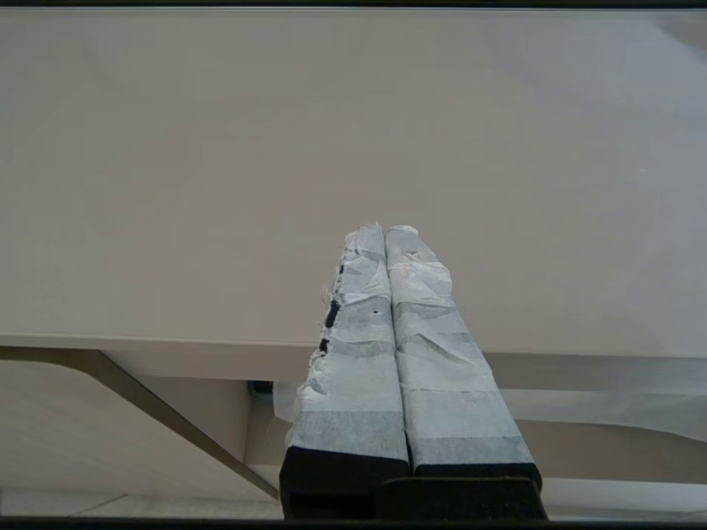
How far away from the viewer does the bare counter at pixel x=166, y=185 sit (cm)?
Around 28.2 centimeters.
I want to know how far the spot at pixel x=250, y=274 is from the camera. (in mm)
Around 249 millimeters.
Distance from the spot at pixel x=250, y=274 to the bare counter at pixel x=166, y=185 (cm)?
Around 8.4 centimeters.
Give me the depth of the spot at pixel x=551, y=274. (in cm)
Around 25.2 centimeters.
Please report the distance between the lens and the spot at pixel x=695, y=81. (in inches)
Around 13.3 inches.
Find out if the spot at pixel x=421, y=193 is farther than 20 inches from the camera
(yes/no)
No.
